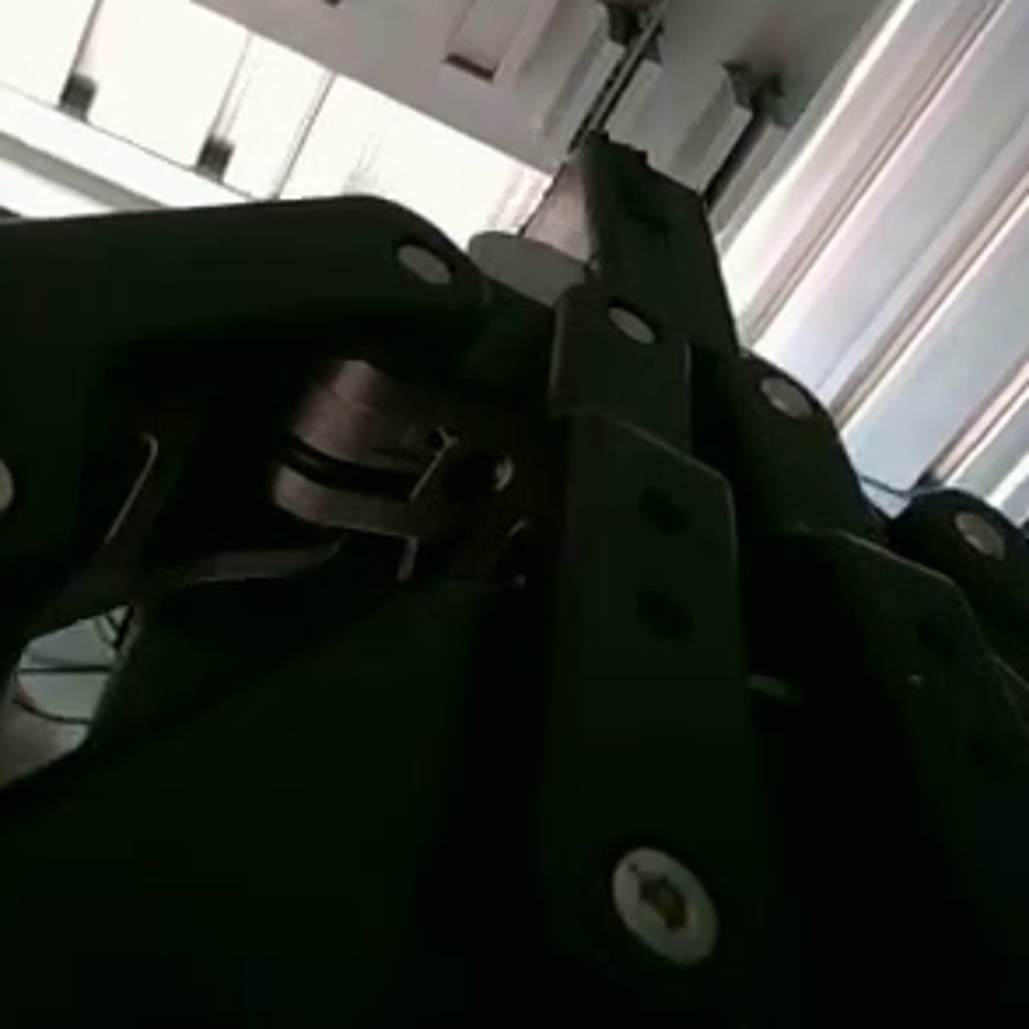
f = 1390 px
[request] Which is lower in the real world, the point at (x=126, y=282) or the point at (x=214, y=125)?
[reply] point at (x=214, y=125)
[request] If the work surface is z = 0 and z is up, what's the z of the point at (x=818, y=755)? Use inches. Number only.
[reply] 11.0
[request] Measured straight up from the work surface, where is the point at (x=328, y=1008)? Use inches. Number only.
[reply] 12.1
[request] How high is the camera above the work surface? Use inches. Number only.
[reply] 13.5
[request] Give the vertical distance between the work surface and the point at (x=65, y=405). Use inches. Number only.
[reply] 10.8
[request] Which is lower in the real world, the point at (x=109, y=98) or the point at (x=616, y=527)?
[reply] point at (x=109, y=98)
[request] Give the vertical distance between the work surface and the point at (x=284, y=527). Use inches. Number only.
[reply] 10.2
